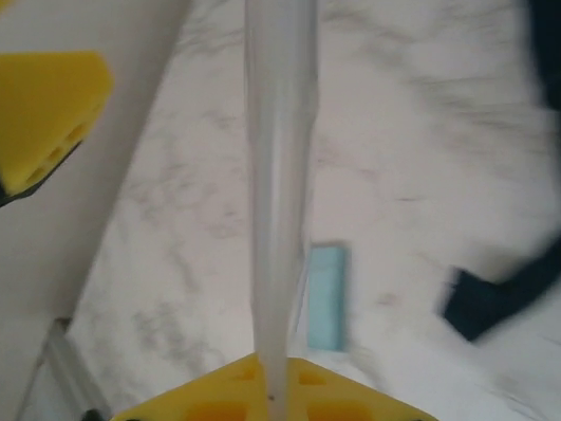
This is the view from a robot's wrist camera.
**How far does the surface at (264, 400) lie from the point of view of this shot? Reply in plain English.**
The depth of the surface at (264, 400) is 2.8 inches.

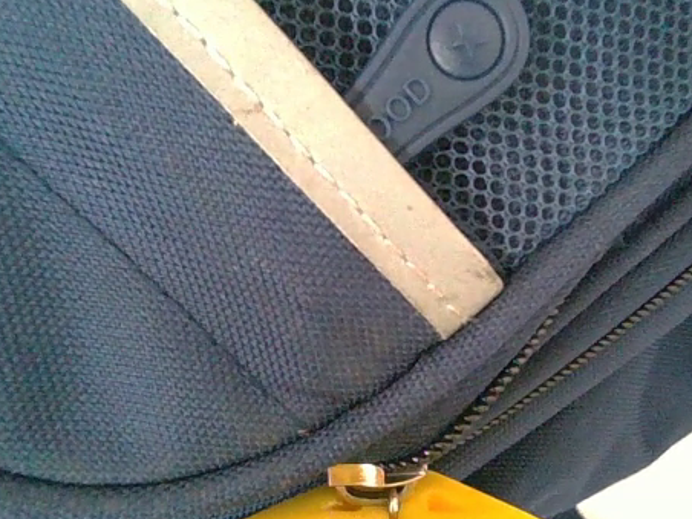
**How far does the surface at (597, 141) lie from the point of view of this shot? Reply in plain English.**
The depth of the surface at (597, 141) is 2.8 inches.

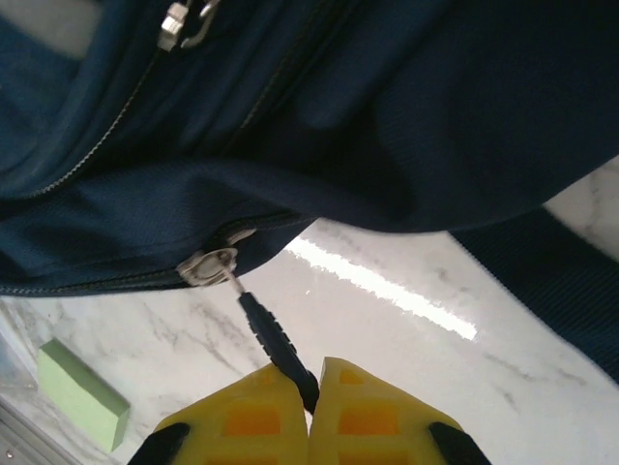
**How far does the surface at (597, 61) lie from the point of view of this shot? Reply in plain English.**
The depth of the surface at (597, 61) is 3.2 inches.

